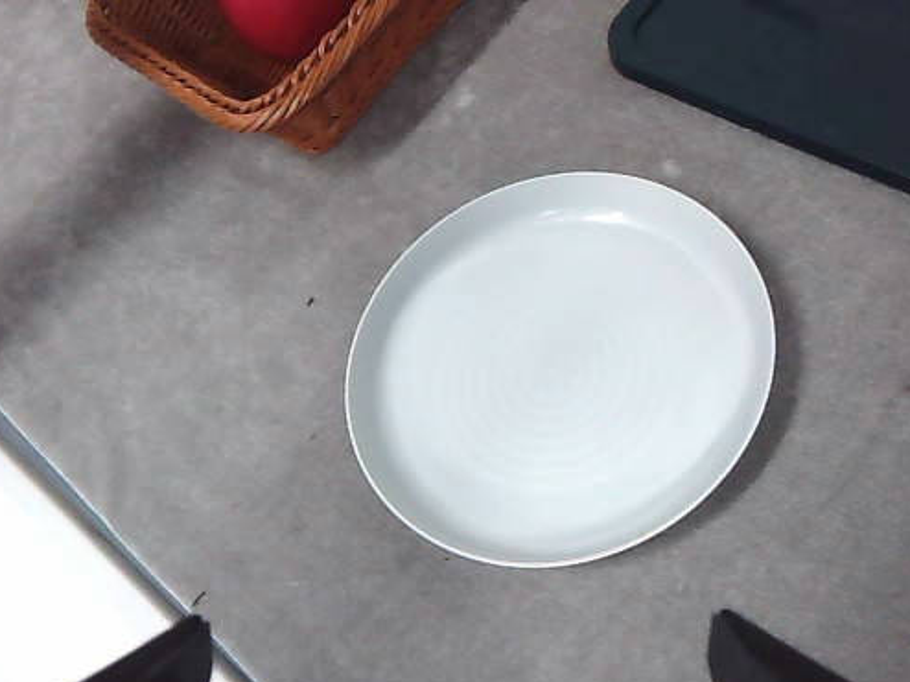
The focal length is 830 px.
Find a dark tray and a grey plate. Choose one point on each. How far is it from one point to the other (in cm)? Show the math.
Dark tray: pixel (851, 83), depth ~ 36.8 cm
Grey plate: pixel (562, 367), depth ~ 36.5 cm
Offset across the image ~ 17.9 cm
Depth offset = 36.8 - 36.5 = 0.3 cm
Straight-line distance = sqrt(offset across the image**2 + depth offset**2) = sqrt(17.9**2 + 0.3**2) = 17.9 cm
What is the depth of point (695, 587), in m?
0.317
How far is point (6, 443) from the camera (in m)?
0.466
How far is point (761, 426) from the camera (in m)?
0.331
